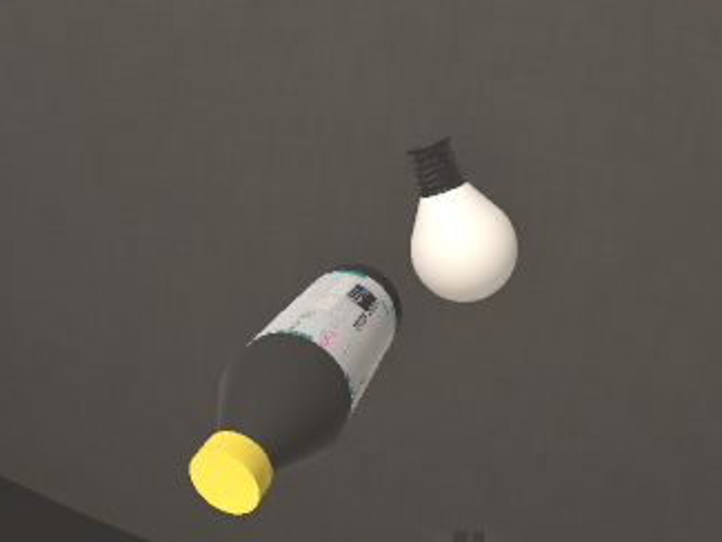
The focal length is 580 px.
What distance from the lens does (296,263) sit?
368 mm

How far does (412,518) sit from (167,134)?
0.327 metres

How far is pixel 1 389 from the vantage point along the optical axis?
50.7 centimetres

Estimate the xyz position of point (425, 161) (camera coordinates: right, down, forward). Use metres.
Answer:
(0.031, -0.056, 0.290)

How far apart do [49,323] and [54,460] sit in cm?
16.4

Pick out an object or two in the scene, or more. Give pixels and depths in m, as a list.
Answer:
- bulb (458, 229): 0.278 m
- bottle (296, 385): 0.233 m

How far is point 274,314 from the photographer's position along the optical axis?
1.260ft

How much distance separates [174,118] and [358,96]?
4.98 inches

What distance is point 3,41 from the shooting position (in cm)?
38.5

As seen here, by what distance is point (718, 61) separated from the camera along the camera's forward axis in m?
0.258

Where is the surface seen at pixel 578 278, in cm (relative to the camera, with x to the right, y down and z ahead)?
(12.6, 0.3, 31.8)

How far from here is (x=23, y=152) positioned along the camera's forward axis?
408 mm

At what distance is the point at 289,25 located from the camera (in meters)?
0.323

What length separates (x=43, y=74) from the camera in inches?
15.05
